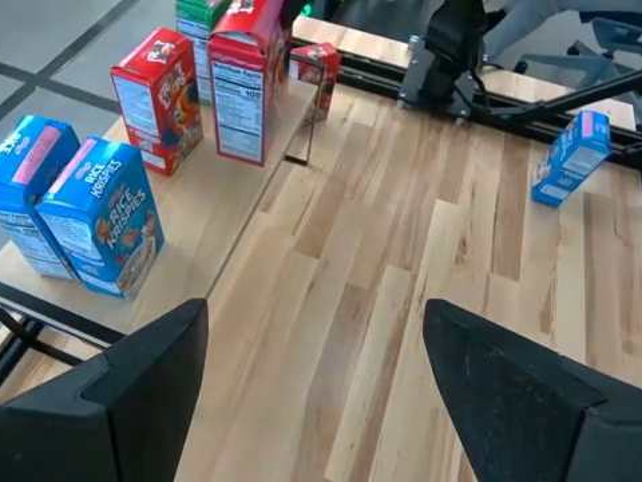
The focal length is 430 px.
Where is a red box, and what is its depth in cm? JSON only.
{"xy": [153, 75], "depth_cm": 36.7}
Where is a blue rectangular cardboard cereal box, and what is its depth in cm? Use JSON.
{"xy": [96, 206], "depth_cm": 29.0}
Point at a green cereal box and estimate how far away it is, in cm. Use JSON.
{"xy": [197, 28], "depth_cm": 44.4}
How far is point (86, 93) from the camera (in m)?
1.976
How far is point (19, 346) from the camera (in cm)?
49.1
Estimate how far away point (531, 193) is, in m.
0.682
